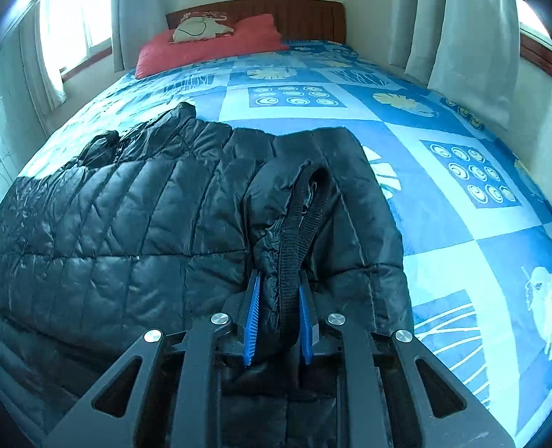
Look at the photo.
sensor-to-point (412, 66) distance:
15.9 in.
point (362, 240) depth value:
4.8 in.
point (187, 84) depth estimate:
18.3 in.
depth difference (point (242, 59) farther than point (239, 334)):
23.4 in.
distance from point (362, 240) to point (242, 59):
34.0 in.
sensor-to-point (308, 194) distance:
5.5 in.
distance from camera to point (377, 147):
9.3 in.
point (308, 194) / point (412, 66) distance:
24.2 in.
